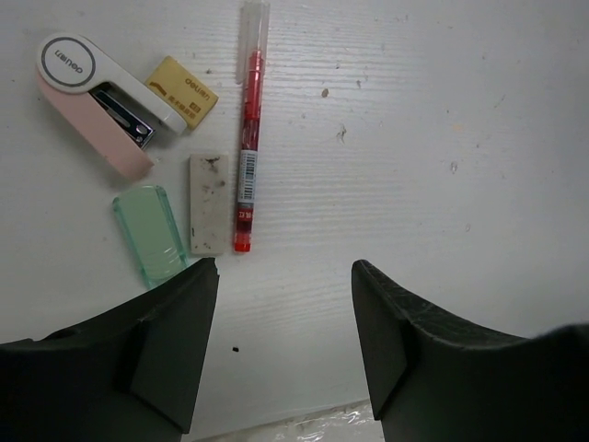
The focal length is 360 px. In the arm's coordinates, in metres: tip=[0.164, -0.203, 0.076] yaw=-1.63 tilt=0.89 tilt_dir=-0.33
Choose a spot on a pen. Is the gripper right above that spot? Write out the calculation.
Pen: pixel (252, 29)
Going straight down, the gripper lands at: (251, 249)
Error right in the image ~ 0.002 m
Error up in the image ~ 0.126 m
Image right, in the arm's axes = (cos(yaw), sin(yaw)) = (cos(-1.63), sin(-1.63)) = (-0.059, -0.998)
Image up, in the arm's axes = (-sin(yaw), cos(yaw)) = (0.998, -0.059)
Move = error right * image right + error up * image up = 0.002 * (-0.059, -0.998) + 0.126 * (0.998, -0.059) = (0.126, -0.009) m
New position = tip + move = (0.164, -0.203) + (0.126, -0.009) = (0.290, -0.212) m
Length of the move = sqrt(0.126**2 + (-0.009)**2) = 0.126 m
Lined up (within 0.02 m)? 0.126 >= 0.02, so no
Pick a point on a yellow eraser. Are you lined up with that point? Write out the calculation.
Yellow eraser: pixel (172, 83)
Going straight down, the gripper lands at: (251, 249)
Error right in the image ~ -0.043 m
Error up in the image ~ 0.089 m
Image right, in the arm's axes = (cos(yaw), sin(yaw)) = (cos(-1.63), sin(-1.63)) = (-0.059, -0.998)
Image up, in the arm's axes = (-sin(yaw), cos(yaw)) = (0.998, -0.059)
Move = error right * image right + error up * image up = -0.043 * (-0.059, -0.998) + 0.089 * (0.998, -0.059) = (0.091, 0.038) m
New position = tip + move = (0.164, -0.203) + (0.091, 0.038) = (0.255, -0.165) m
Length of the move = sqrt(0.091**2 + 0.038**2) = 0.099 m
Lined up (within 0.02 m)? 0.099 >= 0.02, so no
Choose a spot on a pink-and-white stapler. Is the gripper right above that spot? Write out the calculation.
Pink-and-white stapler: pixel (78, 77)
Going straight down, the gripper lands at: (251, 249)
Error right in the image ~ -0.082 m
Error up in the image ~ 0.082 m
Image right, in the arm's axes = (cos(yaw), sin(yaw)) = (cos(-1.63), sin(-1.63)) = (-0.059, -0.998)
Image up, in the arm's axes = (-sin(yaw), cos(yaw)) = (0.998, -0.059)
Move = error right * image right + error up * image up = -0.082 * (-0.059, -0.998) + 0.082 * (0.998, -0.059) = (0.087, 0.077) m
New position = tip + move = (0.164, -0.203) + (0.087, 0.077) = (0.251, -0.126) m
Length of the move = sqrt(0.087**2 + 0.077**2) = 0.116 m
Lined up (within 0.02 m)? 0.116 >= 0.02, so no
